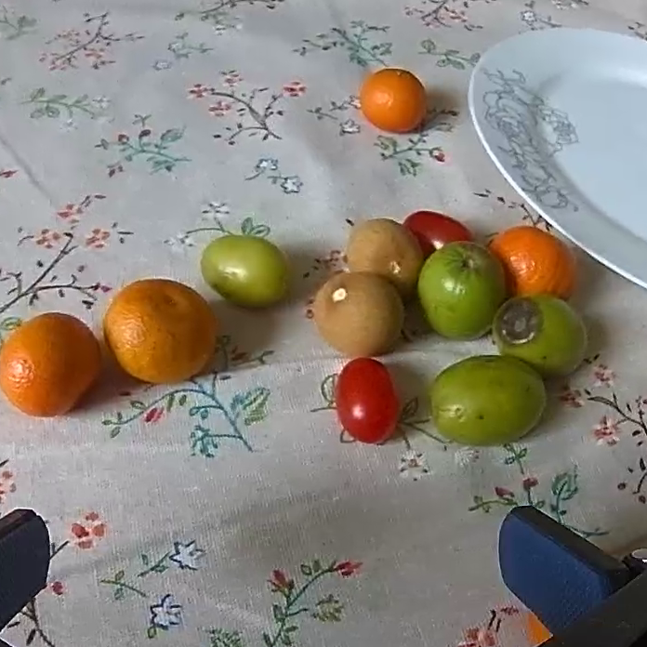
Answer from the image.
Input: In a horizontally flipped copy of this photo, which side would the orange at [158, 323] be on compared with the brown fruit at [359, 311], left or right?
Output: right
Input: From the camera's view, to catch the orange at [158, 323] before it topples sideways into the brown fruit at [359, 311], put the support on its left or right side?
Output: right
